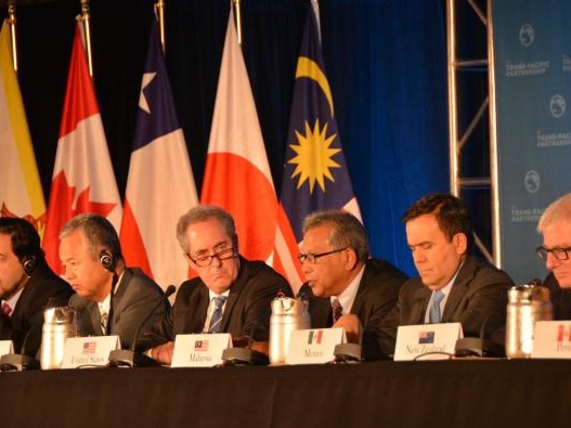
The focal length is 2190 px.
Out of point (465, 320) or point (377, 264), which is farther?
point (377, 264)

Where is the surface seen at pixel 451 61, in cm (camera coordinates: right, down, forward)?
(81, -74, 1064)

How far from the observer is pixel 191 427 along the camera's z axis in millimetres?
5869

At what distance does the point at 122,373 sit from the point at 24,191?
6.99 m

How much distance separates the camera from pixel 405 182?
38.8 feet

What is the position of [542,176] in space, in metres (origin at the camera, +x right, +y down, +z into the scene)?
(1.21, -0.18, 10.35)

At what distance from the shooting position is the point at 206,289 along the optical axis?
8685 millimetres

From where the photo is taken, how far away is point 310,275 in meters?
8.08

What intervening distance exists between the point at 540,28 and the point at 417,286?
3.26m

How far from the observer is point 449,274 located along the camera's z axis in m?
7.19

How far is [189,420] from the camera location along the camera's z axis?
5888mm

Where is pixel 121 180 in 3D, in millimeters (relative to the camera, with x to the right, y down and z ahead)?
(-991, -203, 13259)

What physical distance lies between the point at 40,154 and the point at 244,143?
1.95 meters

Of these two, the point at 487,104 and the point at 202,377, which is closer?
the point at 202,377

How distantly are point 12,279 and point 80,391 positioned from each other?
3151mm

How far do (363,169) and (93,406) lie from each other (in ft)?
19.6

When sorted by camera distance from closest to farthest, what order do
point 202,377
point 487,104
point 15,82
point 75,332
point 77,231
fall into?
point 202,377 → point 75,332 → point 77,231 → point 487,104 → point 15,82

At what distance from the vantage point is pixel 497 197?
10448 mm

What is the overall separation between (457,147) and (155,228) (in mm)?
2376

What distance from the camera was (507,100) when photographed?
1047 cm

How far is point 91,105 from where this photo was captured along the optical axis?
41.9 ft

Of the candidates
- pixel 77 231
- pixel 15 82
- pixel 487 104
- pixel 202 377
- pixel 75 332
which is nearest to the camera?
pixel 202 377

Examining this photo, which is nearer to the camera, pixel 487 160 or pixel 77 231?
pixel 77 231
